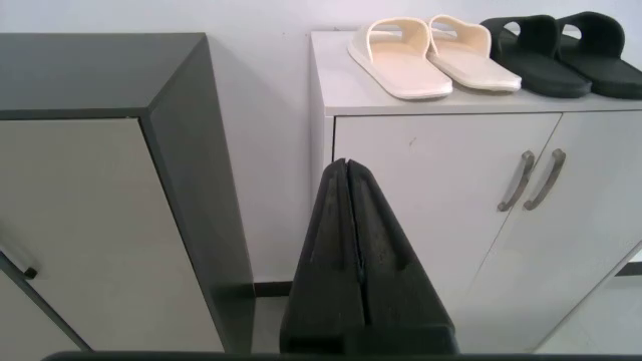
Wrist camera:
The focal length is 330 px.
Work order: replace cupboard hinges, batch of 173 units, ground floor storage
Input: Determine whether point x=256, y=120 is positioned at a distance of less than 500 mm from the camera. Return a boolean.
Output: false
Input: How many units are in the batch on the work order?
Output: The batch is 173 units.
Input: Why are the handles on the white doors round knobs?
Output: They're curved bar handles, not knobs.
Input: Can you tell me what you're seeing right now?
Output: My black gripper is pointing toward a white cabinet with two pairs of slides on top, next to a grey cabinet with a pale door.
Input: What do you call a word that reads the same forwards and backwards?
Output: It's called a palindrome.
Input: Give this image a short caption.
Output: Footwear on a low cupboard
